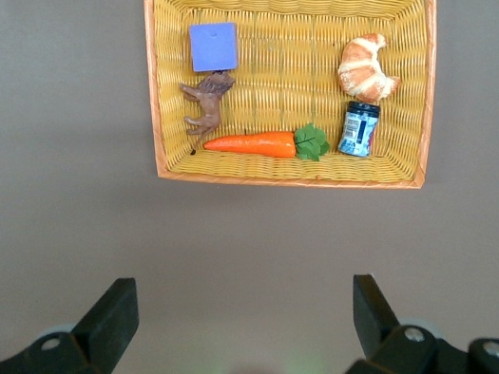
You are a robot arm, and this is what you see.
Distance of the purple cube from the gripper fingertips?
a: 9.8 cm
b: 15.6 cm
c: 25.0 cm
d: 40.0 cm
d
